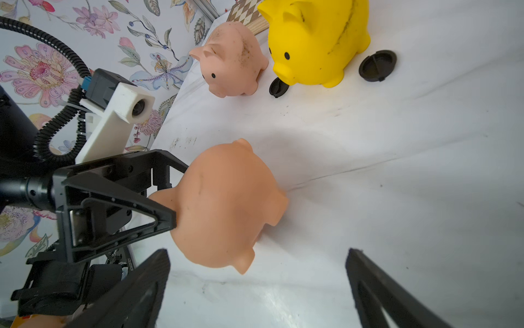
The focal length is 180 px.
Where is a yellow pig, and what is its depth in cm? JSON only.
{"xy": [317, 42], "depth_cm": 17.8}
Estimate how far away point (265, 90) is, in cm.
32.7
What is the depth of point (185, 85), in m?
0.62
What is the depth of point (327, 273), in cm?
16.8
